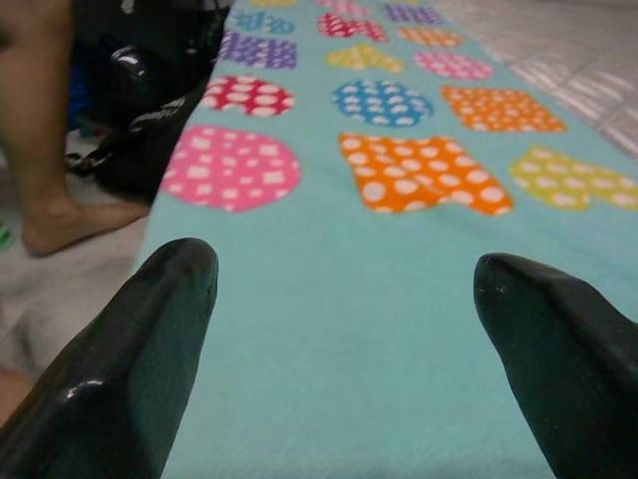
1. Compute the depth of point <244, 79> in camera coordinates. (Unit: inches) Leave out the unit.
20.4
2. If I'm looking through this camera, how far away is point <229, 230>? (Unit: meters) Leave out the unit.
0.289
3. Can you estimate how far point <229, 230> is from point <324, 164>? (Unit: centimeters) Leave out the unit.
12.5
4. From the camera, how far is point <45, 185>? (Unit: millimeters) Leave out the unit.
756
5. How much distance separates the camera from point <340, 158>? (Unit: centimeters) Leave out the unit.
38.4
